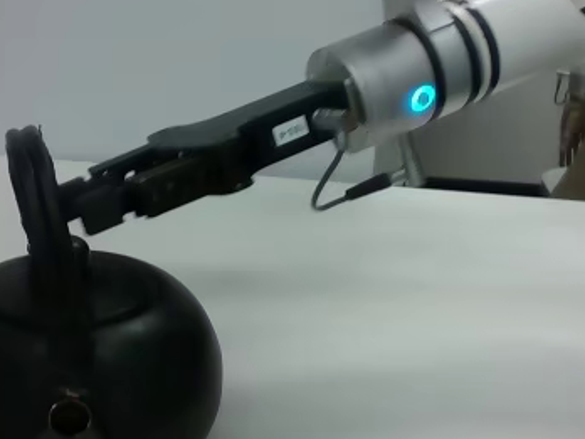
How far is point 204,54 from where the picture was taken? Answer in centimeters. approximately 79.6 cm
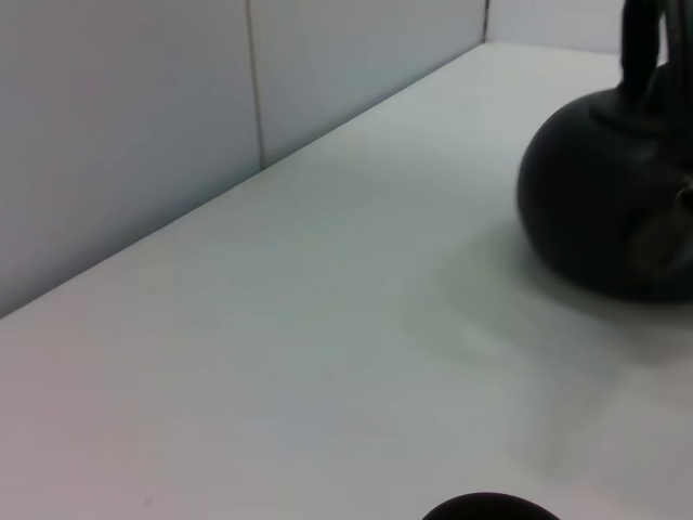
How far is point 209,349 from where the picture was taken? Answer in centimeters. approximately 32.0 cm
